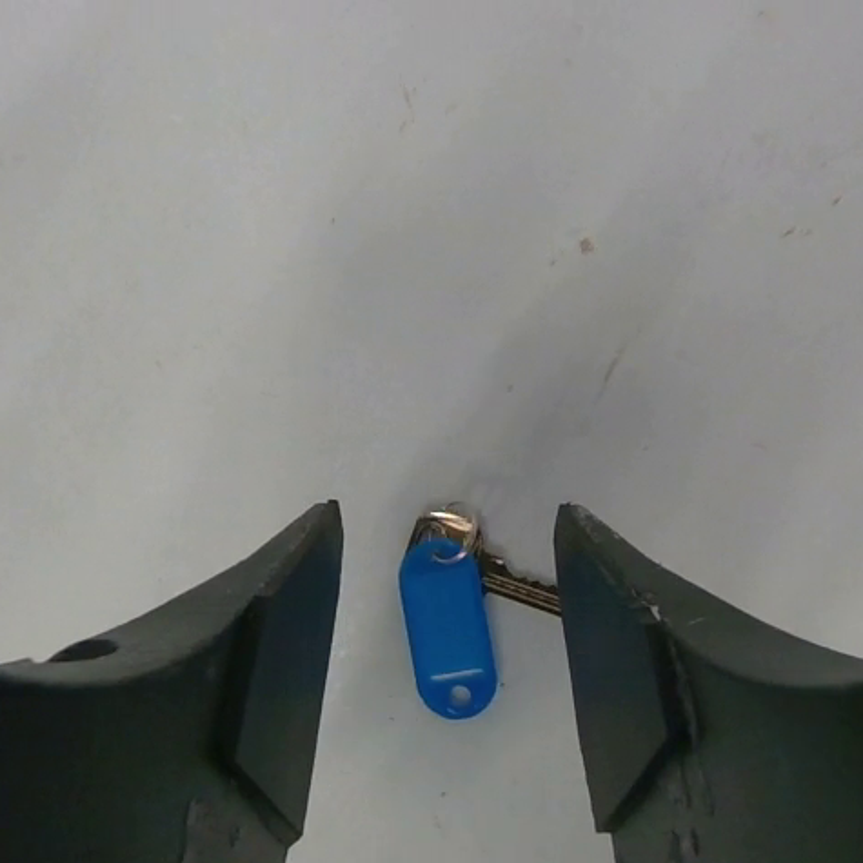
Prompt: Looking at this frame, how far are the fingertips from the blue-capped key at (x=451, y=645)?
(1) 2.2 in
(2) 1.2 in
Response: 1

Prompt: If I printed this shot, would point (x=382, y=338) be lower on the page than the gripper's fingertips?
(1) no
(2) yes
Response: 1

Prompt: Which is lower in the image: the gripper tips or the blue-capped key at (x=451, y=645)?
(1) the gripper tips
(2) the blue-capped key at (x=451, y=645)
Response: 2

